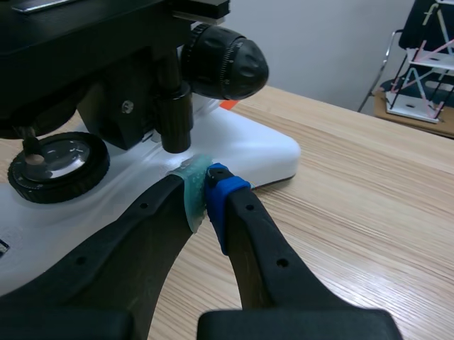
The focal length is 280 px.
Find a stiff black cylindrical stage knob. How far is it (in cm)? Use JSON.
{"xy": [174, 114], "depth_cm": 17.9}
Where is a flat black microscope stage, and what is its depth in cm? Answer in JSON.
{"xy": [72, 29], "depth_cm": 10.4}
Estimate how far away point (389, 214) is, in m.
0.274
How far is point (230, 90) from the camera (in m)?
0.209
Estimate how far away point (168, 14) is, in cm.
13.9
